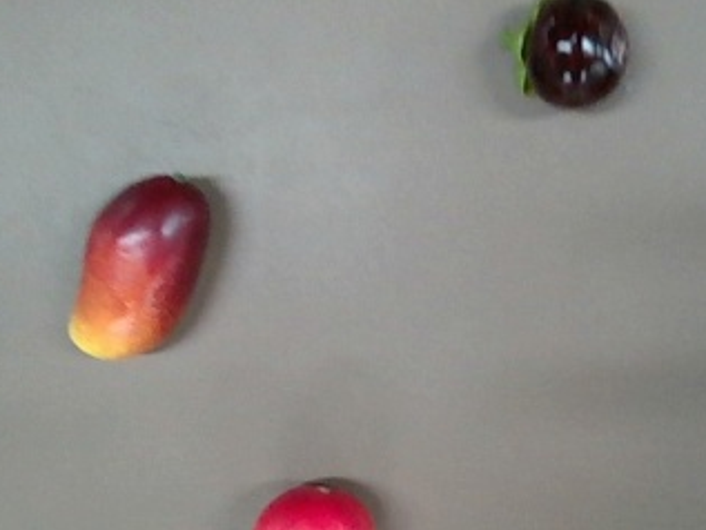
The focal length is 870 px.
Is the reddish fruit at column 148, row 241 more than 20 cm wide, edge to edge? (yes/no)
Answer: no
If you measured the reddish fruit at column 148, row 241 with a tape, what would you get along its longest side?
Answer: Probably 11.0 cm.
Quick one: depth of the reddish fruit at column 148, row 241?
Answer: About 48.9 cm from the camera.
